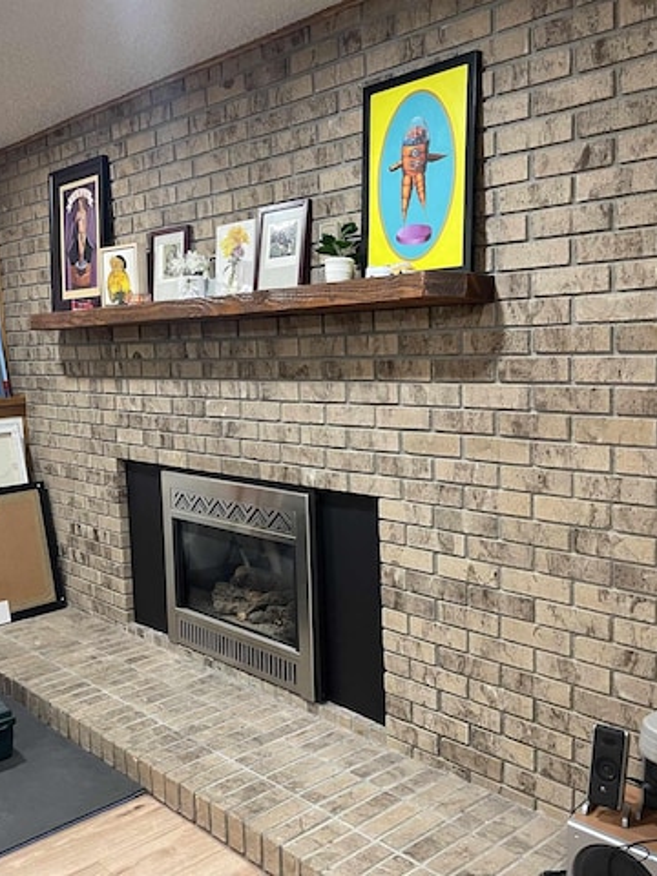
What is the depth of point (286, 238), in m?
2.807
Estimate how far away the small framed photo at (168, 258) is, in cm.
331.4
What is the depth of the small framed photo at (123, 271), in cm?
349.8
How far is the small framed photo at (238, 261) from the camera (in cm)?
300.2
